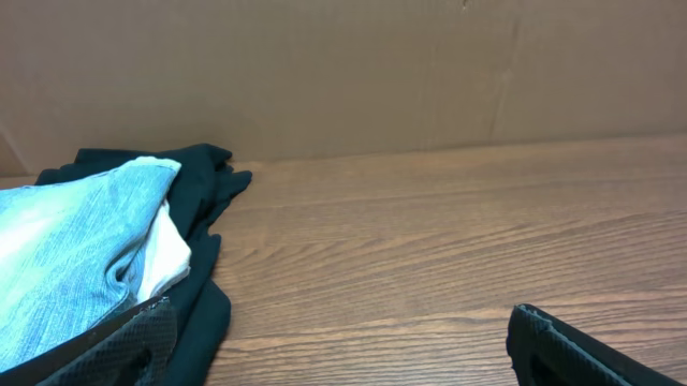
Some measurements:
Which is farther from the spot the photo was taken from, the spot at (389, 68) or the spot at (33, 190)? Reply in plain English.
The spot at (389, 68), I'd say.

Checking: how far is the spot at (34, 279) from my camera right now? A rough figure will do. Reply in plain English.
Roughly 26cm from the viewpoint.

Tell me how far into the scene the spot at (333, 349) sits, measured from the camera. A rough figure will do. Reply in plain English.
It's about 28cm away.

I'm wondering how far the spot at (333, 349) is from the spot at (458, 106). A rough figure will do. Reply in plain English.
Estimated: 48cm.

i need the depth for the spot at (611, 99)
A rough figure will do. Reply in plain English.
Looks like 65cm.

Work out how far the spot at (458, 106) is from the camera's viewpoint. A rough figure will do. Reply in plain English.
The depth is 61cm.

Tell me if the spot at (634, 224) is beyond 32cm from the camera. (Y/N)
Y

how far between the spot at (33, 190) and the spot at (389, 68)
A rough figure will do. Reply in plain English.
approx 50cm

